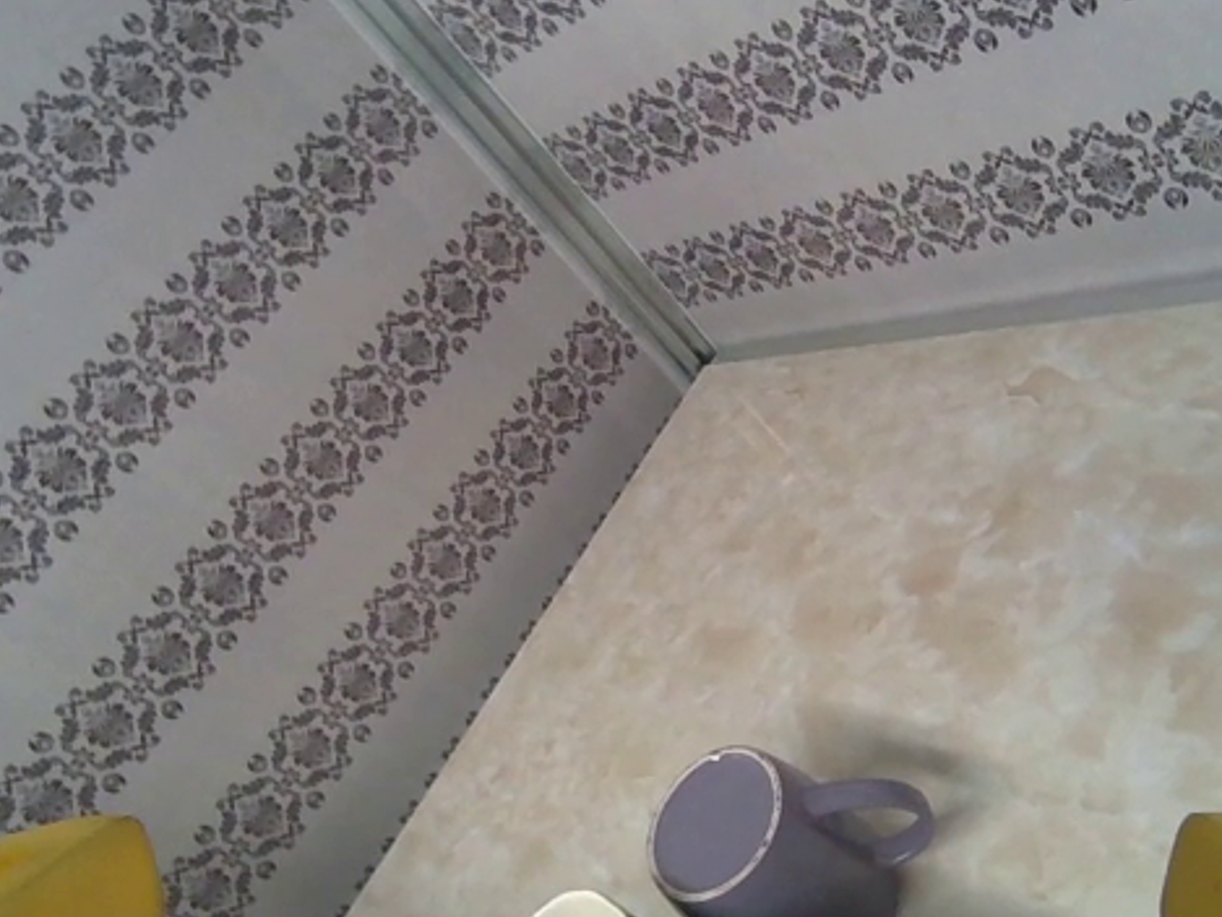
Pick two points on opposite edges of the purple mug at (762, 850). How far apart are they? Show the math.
Real size ≈ 11.4 cm
Edges: (657, 818), (898, 892)
Size in pixels = √((898 − 657)² + (892 − 818)²) = 252 px
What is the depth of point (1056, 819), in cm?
44.2
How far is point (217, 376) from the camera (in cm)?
74.5
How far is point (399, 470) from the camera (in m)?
0.832
